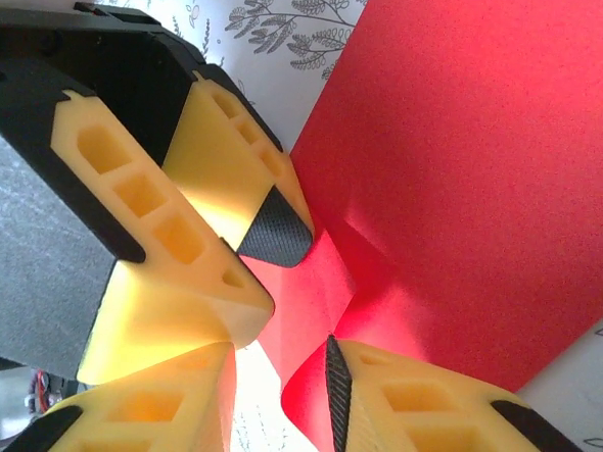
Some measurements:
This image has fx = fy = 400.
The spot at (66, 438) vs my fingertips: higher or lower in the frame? Lower
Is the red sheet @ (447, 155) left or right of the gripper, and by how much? Right 0.042 metres
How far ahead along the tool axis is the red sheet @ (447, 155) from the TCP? 0.028 metres
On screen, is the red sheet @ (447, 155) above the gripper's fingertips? Yes
